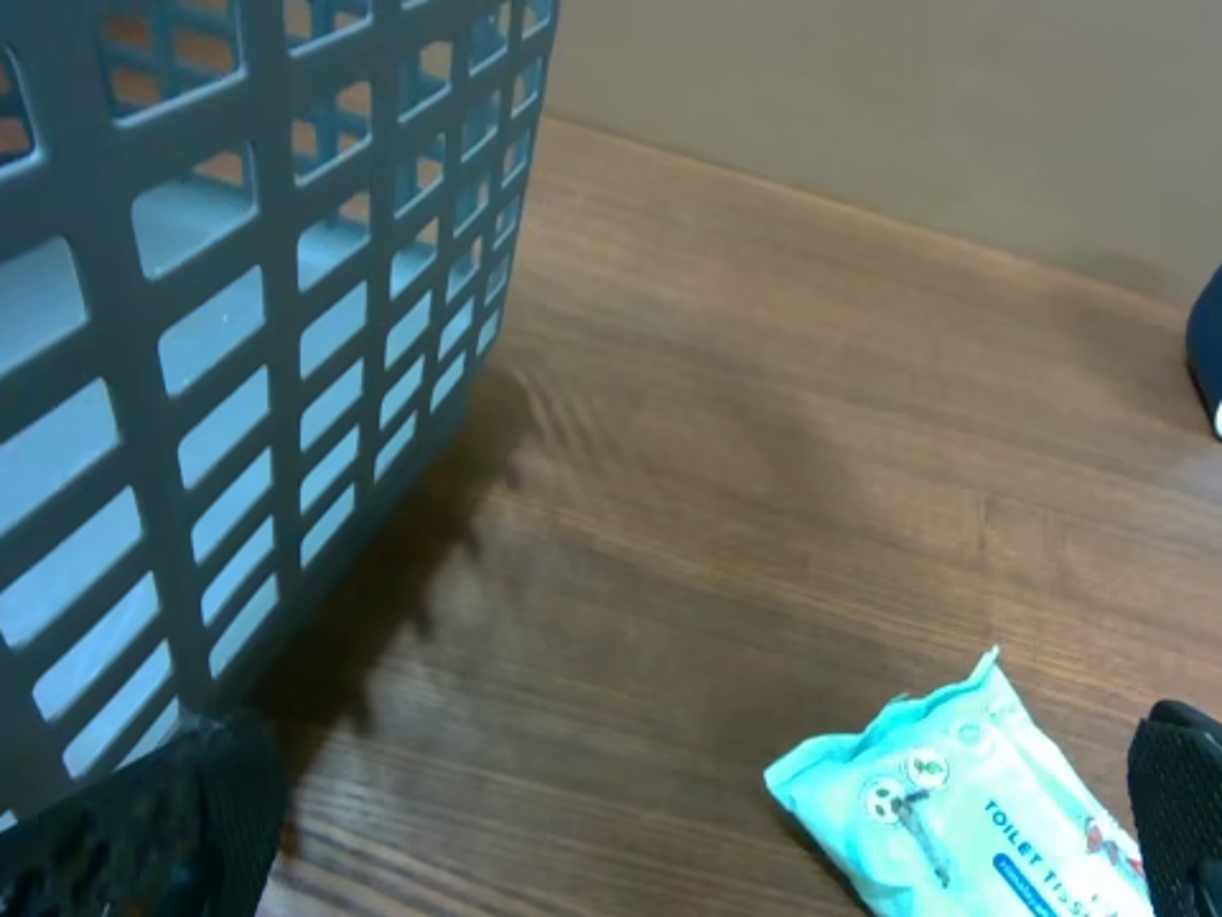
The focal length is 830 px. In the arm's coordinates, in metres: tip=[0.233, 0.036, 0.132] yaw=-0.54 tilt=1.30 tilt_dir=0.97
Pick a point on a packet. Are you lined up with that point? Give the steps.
Packet: pixel (945, 806)
Spot straight below the gripper: below the image
Error right in the image ≈ 0.089 m
Error up in the image ≈ 0.054 m
Image right, in the arm's axes = (cos(yaw), sin(yaw)) = (cos(-0.54), sin(-0.54)) = (0.858, -0.514)
Image up, in the arm's axes = (-sin(yaw), cos(yaw)) = (0.514, 0.858)
Move = error right · image right + error up · image up = 0.089 · (0.858, -0.514) + 0.054 · (0.514, 0.858) = (0.104, 0.001) m
New position = tip + move = (0.233, 0.036) + (0.104, 0.001) = (0.337, 0.037) m
Distance to move = √(0.104² + 0.001²) = 0.104 m
Lined up (within 0.02 m)? 0.104 ≥ 0.02, so no
